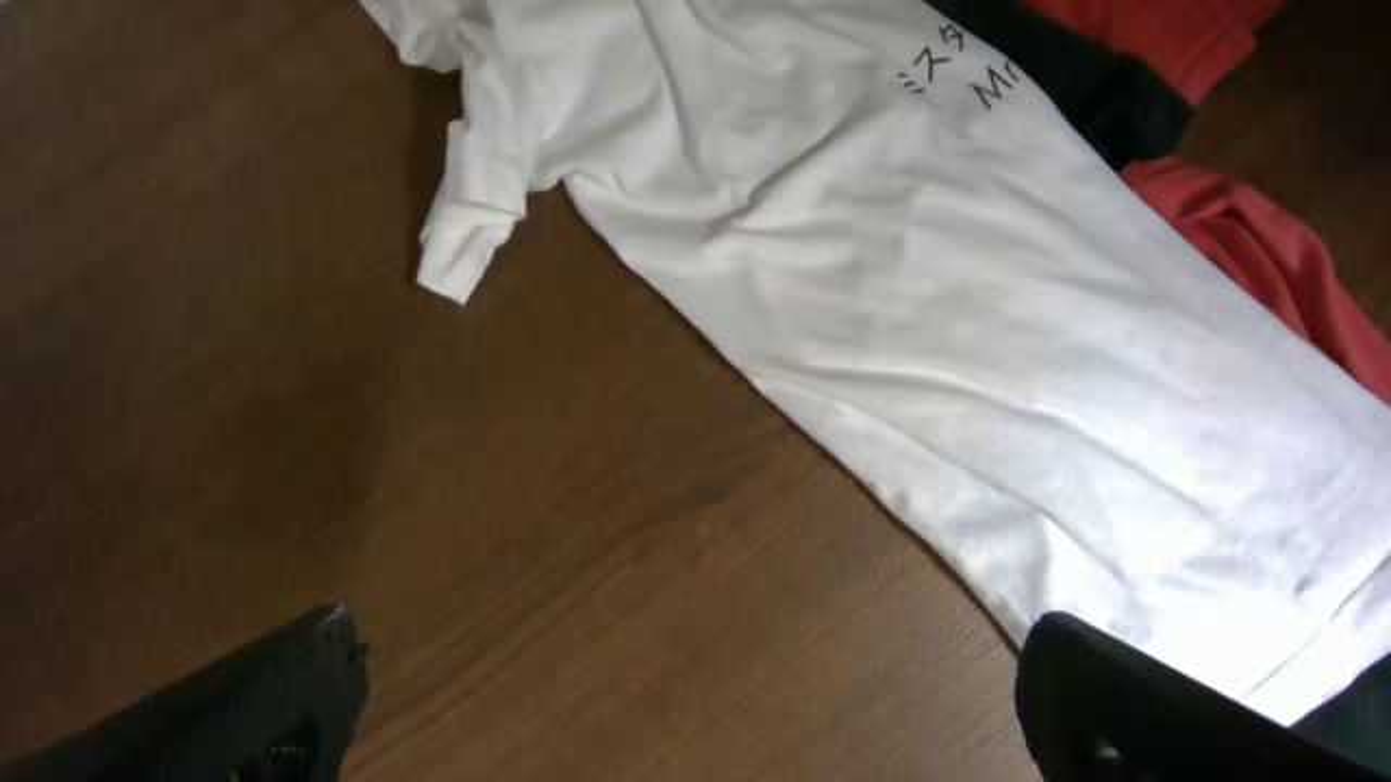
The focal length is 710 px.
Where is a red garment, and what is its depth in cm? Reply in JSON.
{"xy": [1244, 231], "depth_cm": 30.8}
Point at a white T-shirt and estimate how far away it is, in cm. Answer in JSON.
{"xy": [833, 174], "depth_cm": 30.9}
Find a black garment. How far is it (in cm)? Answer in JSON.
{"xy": [1126, 111], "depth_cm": 31.6}
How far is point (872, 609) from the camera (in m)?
0.303
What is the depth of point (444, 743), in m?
0.295
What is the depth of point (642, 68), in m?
0.326
